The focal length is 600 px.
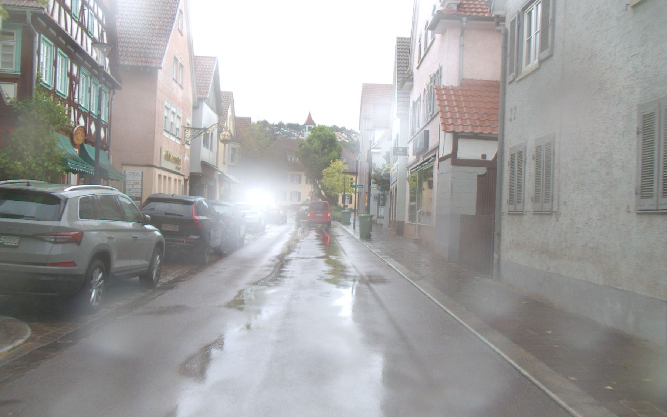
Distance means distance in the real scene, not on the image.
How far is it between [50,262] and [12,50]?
1068cm

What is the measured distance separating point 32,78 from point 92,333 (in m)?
10.9

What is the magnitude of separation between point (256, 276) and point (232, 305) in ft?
11.1

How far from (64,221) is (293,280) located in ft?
18.9

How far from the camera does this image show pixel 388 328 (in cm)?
753

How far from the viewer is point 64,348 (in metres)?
7.09

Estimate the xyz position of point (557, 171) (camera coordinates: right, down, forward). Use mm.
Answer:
(3633, -577, 9703)

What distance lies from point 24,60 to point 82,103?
5397 millimetres

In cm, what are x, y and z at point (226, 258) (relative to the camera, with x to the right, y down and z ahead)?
(-301, 134, 1675)

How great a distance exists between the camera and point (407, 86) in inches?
1161

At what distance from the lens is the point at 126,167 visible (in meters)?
28.6

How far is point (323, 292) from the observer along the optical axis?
34.5 feet

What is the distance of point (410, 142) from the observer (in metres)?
29.5

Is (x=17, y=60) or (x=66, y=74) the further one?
(x=66, y=74)

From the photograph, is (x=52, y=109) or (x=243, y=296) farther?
(x=52, y=109)

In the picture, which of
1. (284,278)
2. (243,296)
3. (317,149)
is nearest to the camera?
(243,296)

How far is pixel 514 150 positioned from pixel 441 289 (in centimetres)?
319

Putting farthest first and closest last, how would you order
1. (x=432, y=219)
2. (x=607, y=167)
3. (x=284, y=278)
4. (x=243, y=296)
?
(x=432, y=219)
(x=284, y=278)
(x=243, y=296)
(x=607, y=167)

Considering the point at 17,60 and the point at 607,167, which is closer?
the point at 607,167

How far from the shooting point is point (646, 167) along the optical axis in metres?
7.15

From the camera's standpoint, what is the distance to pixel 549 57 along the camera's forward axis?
10.1 meters

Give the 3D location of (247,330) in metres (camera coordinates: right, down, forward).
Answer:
(-1.05, 1.43, 7.34)

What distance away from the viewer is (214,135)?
142 feet
